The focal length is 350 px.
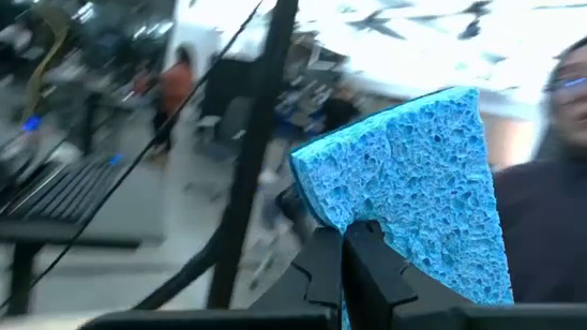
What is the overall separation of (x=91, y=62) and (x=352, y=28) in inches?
111.16

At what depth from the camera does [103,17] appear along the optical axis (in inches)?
144.78

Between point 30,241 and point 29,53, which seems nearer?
point 30,241

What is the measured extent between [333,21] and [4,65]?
3323 mm

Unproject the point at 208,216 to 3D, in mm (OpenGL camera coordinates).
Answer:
(-741, -453, -3033)

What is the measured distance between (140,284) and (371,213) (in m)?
2.20

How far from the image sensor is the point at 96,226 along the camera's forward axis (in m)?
0.82

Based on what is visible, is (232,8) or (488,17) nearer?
(488,17)

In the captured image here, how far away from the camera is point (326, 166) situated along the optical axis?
0.10 meters

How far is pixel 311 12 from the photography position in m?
3.83

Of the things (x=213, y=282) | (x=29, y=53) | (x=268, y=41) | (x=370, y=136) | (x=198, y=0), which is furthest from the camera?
(x=198, y=0)

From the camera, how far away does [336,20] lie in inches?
152.71

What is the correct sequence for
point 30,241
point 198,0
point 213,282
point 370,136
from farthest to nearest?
point 198,0 > point 30,241 > point 213,282 > point 370,136

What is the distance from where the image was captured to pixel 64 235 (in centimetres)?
71.7

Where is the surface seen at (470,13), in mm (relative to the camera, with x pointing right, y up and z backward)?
(1916, 1638, -3699)

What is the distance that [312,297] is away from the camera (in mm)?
61

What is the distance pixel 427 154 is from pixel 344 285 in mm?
48

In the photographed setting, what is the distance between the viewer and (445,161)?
0.11 metres

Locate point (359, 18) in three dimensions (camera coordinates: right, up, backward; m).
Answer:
(0.737, 1.635, -3.879)

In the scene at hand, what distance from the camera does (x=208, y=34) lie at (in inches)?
161.22

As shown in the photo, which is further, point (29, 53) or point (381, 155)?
point (29, 53)

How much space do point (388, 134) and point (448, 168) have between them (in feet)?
0.08
